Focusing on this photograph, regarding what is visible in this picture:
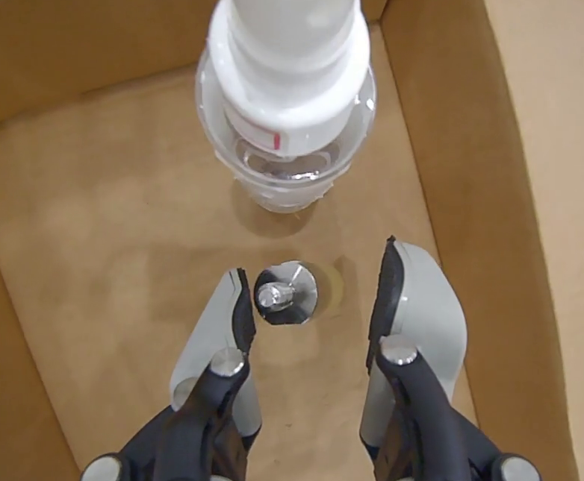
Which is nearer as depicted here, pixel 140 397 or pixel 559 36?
pixel 559 36

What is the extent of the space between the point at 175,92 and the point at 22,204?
0.09m

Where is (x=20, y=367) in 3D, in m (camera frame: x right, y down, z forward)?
(-0.125, 0.058, 0.167)

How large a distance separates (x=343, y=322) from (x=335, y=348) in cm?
1.4

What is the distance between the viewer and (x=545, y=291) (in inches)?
4.42

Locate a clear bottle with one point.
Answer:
(293, 41)

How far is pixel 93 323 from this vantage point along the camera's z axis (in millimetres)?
176

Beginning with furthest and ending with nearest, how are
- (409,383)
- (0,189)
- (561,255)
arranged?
(0,189) > (561,255) > (409,383)

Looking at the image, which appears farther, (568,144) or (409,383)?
(568,144)

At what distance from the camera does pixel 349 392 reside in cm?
17.8

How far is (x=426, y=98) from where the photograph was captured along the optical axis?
15.3cm

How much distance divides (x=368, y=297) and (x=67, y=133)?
0.16m

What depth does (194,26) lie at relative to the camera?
0.484 feet

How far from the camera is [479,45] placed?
0.377 ft

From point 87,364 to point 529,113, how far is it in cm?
21.5

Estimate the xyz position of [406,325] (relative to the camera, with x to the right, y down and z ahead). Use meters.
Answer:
(0.031, 0.024, 0.095)

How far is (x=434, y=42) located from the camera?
137 mm

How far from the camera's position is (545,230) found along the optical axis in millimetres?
111
